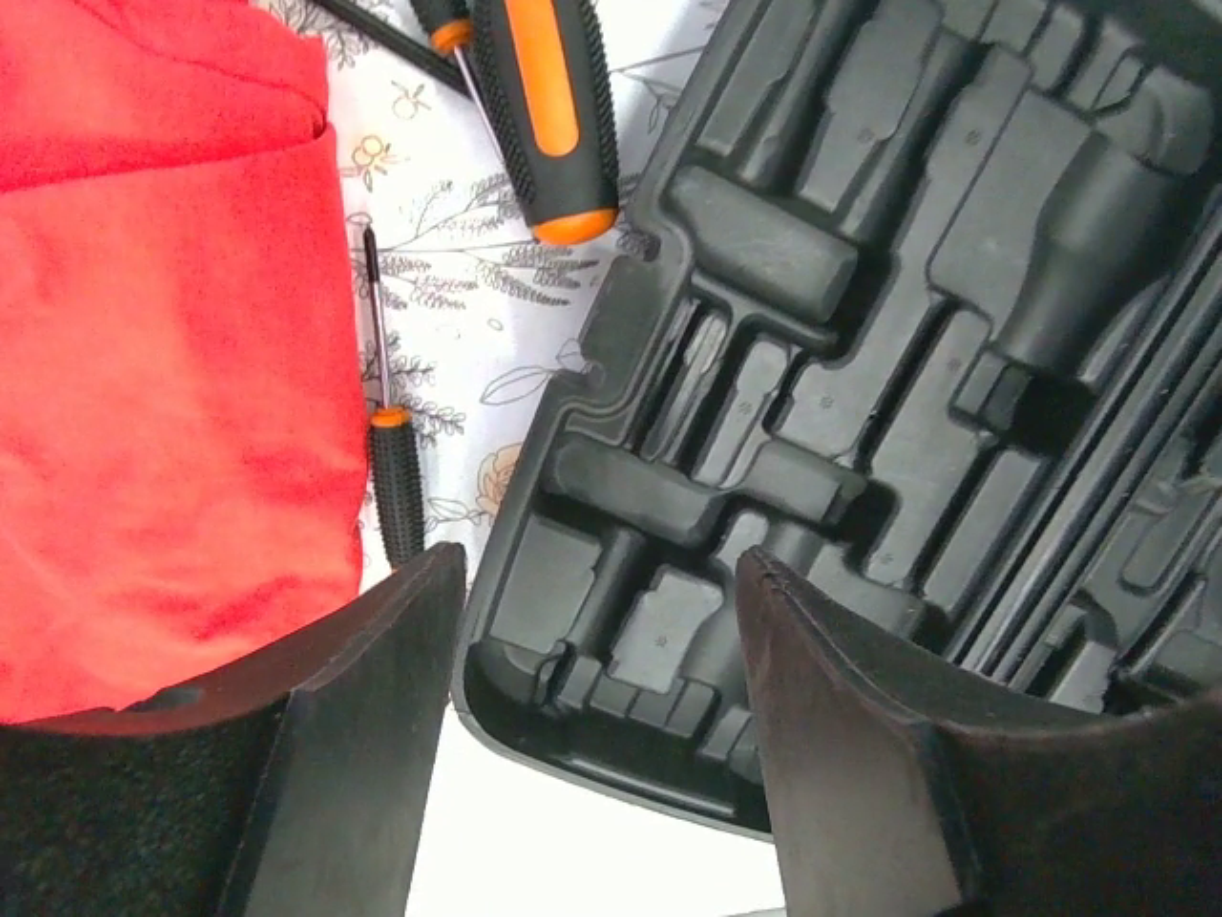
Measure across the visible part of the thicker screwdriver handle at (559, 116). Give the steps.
Physical size ≈ 2.8 cm
Edge pixels: (492, 127), (611, 109)
Apparent size = √((611 − 492)² + (127 − 109)²) = 120 px
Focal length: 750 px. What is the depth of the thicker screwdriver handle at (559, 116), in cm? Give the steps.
Distance = focal length × physical size ÷ apparent size = 750 × 2.8 ÷ 120 = 17.5 cm
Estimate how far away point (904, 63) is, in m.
0.174
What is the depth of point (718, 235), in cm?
18.1
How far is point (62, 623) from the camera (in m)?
0.198
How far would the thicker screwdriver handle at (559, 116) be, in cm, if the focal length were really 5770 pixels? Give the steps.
Distance = focal length × physical size ÷ apparent size = 5770 × 2.8 ÷ 120 = 134.6 cm
